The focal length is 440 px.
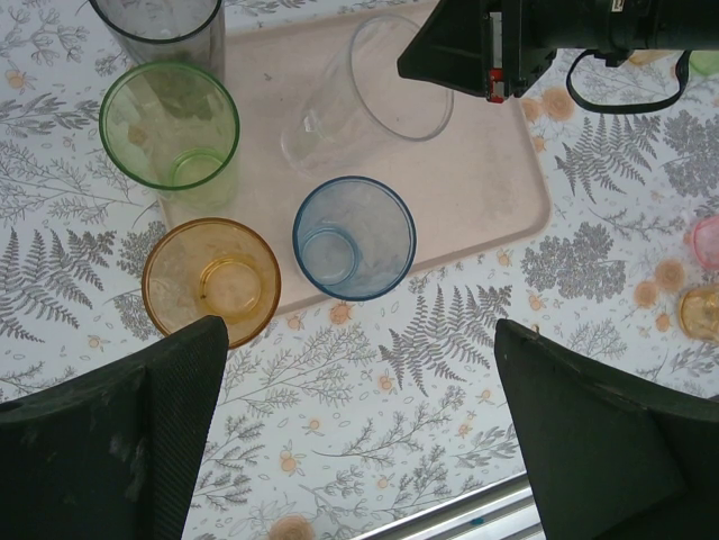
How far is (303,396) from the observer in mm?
416

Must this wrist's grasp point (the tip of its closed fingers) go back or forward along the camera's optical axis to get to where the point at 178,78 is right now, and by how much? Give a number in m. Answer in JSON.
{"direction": "forward", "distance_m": 0.137}

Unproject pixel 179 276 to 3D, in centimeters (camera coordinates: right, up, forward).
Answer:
(-13.2, -0.4, 32.9)

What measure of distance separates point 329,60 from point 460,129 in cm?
15.2

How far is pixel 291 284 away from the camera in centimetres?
41.9

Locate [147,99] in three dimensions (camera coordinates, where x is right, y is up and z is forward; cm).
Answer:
(-14.1, 11.6, 29.7)

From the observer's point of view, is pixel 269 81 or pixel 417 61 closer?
pixel 417 61

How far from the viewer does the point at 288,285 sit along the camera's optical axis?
1.372ft

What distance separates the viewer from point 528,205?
47.4 cm

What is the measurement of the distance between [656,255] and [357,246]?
0.357m

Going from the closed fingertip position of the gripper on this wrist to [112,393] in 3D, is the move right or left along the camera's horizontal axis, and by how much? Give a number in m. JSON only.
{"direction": "left", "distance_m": 0.047}

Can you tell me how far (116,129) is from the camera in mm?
278

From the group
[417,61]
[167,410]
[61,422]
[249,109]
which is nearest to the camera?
[61,422]

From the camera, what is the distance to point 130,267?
1.293ft

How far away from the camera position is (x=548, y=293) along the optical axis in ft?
1.557

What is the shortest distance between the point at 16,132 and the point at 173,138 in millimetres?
147

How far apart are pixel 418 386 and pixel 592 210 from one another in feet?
0.918

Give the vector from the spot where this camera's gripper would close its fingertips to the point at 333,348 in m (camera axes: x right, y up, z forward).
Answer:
(-0.023, -0.056, 0.276)

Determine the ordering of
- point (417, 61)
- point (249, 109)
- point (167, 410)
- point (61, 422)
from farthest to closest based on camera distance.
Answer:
1. point (249, 109)
2. point (417, 61)
3. point (167, 410)
4. point (61, 422)

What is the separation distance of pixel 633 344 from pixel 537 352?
468mm

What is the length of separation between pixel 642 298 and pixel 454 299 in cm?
23.0

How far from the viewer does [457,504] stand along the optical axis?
0.438 metres

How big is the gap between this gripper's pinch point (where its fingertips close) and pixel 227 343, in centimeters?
4.5

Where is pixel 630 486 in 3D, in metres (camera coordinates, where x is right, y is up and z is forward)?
(0.046, -0.036, 0.073)

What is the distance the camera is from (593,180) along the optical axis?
1.629ft

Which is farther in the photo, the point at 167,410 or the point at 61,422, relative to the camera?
the point at 167,410

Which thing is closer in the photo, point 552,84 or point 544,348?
point 544,348
